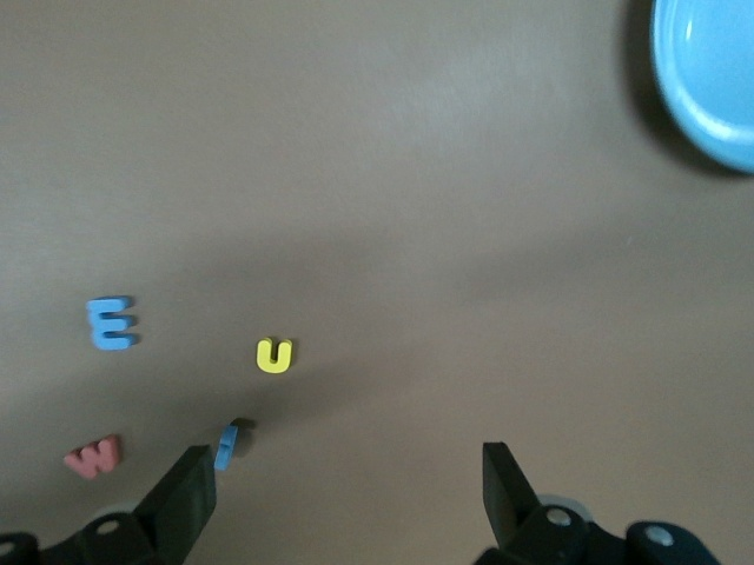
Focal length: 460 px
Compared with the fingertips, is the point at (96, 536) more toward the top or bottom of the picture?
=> bottom
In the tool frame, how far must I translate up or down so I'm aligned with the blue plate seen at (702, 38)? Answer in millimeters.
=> up by 208 mm
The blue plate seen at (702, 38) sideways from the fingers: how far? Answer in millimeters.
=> right by 230 mm
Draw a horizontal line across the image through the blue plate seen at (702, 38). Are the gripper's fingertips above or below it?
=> below
